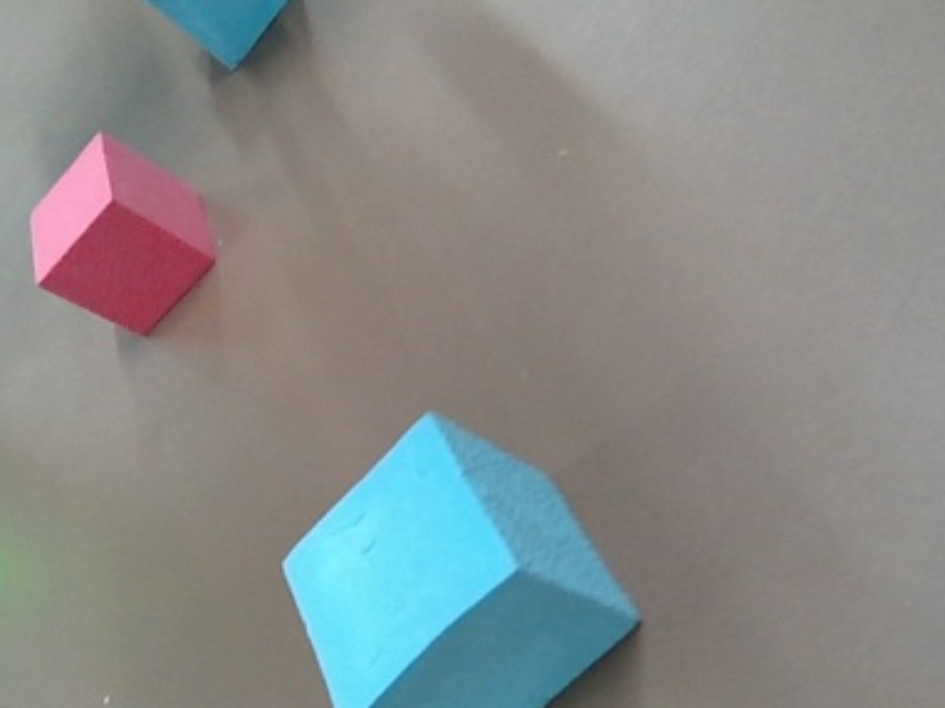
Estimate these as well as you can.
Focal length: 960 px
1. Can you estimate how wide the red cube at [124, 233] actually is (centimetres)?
It measures about 8.3 cm.
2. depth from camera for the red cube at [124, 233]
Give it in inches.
17.4 in, roughly.
